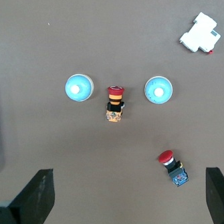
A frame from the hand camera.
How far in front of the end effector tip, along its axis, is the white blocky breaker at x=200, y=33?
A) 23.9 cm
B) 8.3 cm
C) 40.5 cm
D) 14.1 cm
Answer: C
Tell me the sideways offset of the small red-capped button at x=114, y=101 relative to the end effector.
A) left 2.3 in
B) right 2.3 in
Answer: A
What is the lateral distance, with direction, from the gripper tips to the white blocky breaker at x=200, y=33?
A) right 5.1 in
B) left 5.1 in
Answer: A
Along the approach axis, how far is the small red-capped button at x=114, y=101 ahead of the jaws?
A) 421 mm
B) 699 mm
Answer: A
